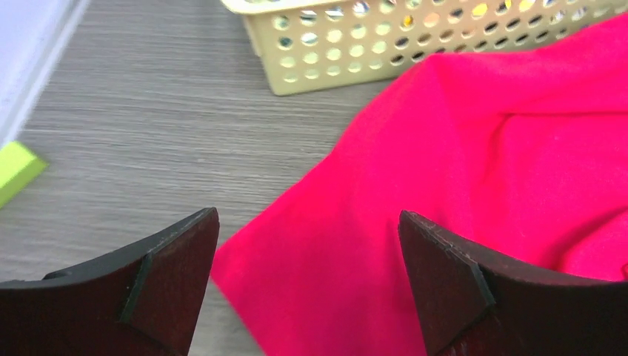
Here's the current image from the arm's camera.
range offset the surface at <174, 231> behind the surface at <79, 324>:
5 centimetres
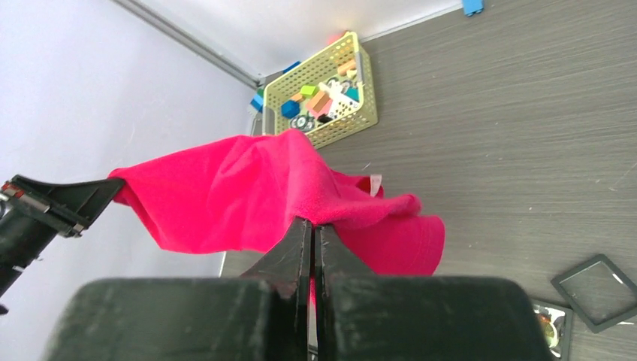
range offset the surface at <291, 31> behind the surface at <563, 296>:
42 centimetres
